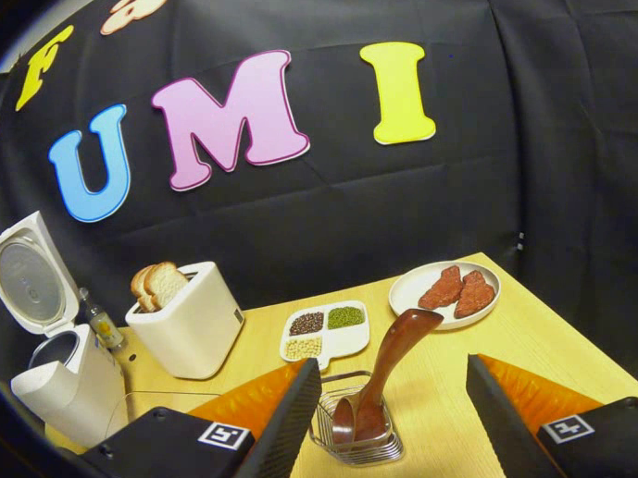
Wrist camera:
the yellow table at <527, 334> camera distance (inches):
12.8
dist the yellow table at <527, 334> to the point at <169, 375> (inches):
25.0
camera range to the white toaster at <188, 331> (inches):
16.8
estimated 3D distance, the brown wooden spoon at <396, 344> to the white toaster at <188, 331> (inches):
14.2
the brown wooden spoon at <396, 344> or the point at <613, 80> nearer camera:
brown wooden spoon at <396, 344>
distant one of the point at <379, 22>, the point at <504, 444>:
point at <379, 22>
